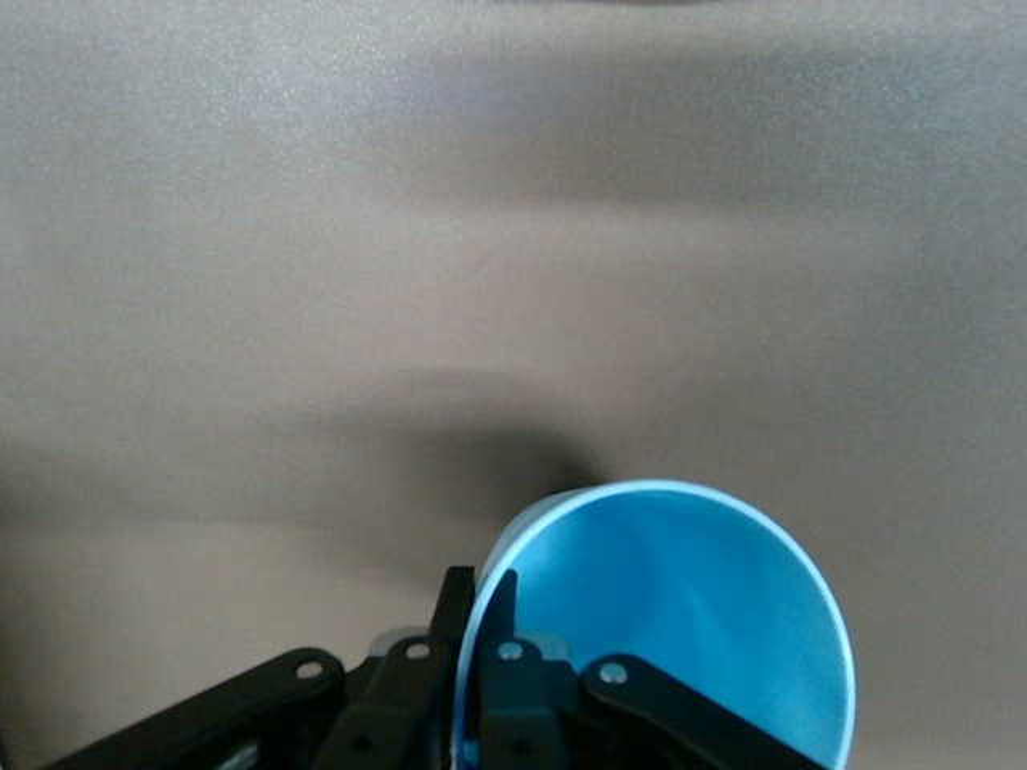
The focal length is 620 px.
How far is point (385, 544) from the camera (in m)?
0.201
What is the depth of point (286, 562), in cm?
20.7
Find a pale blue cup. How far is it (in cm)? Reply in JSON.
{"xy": [668, 573], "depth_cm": 18.4}
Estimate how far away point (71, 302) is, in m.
0.170
